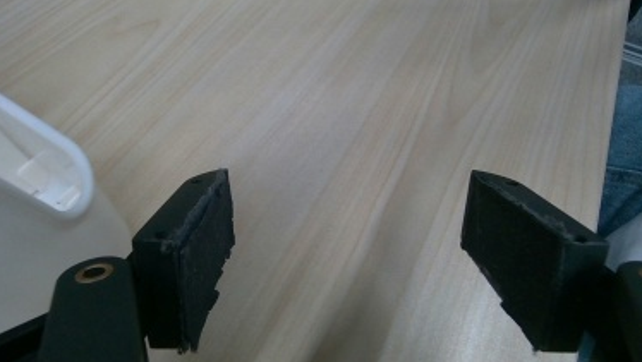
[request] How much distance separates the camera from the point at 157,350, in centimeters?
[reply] 11.2 centimeters.
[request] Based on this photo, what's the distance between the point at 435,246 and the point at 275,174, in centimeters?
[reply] 7.2 centimeters.
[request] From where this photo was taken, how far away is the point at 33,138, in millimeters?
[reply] 161 millimeters.
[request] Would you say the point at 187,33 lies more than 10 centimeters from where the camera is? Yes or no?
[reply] Yes.
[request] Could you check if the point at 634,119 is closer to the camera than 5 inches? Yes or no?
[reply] No.
